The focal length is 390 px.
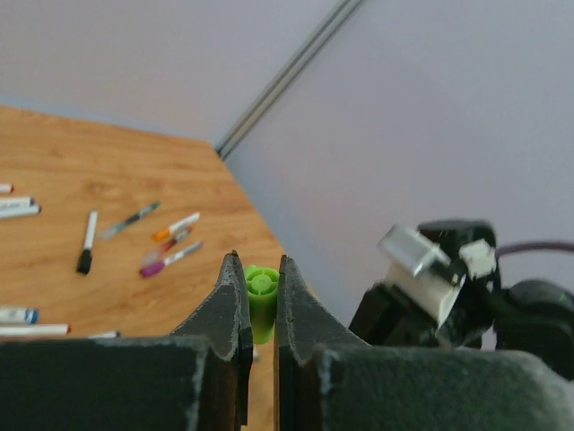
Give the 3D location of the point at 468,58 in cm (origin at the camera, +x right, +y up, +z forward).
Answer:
(31.9, 27.6, 69.6)

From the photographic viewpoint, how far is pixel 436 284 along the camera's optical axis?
29.6 centimetres

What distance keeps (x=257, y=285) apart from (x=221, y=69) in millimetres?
710

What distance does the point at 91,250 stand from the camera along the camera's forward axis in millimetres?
473

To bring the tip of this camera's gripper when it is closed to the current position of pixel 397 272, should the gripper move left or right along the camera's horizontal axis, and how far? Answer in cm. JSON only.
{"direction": "right", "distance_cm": 9.9}

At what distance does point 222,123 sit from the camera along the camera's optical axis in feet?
2.901

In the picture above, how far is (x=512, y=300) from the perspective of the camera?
0.351 meters

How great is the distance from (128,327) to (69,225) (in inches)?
5.97

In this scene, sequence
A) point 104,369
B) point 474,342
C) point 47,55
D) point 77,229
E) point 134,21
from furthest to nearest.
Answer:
point 134,21
point 47,55
point 77,229
point 474,342
point 104,369

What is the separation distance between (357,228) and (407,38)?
0.377m

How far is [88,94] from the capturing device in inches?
23.87

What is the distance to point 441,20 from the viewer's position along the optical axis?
71.6 cm

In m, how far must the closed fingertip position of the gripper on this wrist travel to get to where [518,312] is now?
0.285

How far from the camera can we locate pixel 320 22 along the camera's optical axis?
31.79 inches

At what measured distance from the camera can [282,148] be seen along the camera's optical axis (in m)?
0.882

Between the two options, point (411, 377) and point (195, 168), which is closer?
point (411, 377)

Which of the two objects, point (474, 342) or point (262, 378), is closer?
point (262, 378)

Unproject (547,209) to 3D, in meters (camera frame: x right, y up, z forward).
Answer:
(0.422, 0.009, 0.643)

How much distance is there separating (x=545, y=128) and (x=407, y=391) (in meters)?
0.749

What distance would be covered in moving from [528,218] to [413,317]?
470mm

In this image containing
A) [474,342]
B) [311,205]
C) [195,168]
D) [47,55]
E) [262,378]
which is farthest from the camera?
[311,205]

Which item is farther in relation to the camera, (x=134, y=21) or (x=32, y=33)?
(x=134, y=21)

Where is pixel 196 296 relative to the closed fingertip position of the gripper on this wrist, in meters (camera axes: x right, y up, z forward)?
(-0.121, -0.097, 0.399)

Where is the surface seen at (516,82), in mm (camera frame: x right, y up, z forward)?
(381, 222, 661)

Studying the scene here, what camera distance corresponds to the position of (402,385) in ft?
0.108

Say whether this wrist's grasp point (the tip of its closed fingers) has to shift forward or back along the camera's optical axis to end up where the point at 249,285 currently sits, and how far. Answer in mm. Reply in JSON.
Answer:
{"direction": "back", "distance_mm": 37}

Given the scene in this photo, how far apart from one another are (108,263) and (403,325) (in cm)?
36.2
